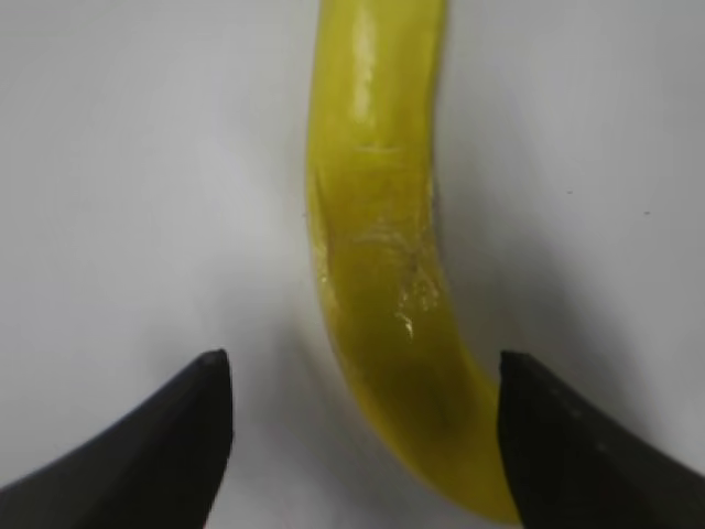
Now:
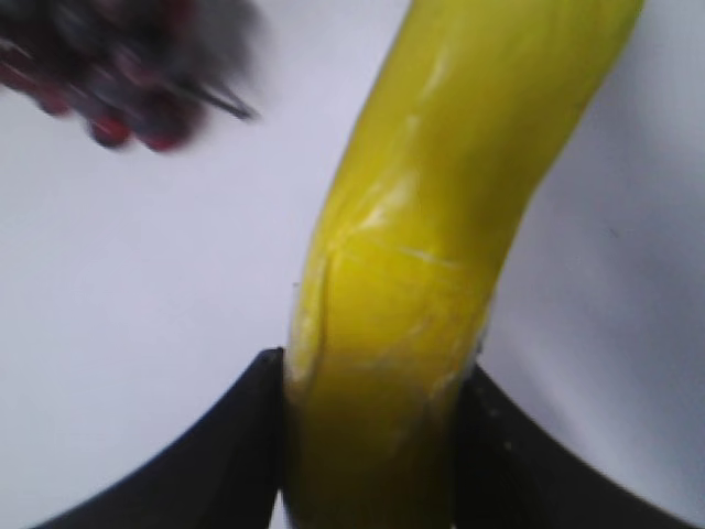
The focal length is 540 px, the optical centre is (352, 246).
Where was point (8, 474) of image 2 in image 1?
out of view
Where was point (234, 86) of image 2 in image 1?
out of view
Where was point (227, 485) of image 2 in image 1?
on the gripper
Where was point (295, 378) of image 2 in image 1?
moved
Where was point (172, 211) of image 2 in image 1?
out of view
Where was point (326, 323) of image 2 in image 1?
moved
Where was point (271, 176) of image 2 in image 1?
out of view
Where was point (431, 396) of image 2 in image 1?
moved
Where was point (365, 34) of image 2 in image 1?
out of view
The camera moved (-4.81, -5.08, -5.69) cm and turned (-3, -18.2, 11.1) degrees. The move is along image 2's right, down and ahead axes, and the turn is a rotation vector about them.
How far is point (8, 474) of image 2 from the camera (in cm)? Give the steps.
In image 1: out of view, so can't triangulate
Estimated depth ≈ 28.8 cm
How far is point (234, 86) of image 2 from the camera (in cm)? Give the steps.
In image 1: out of view, so can't triangulate
Estimated depth ≈ 21.2 cm
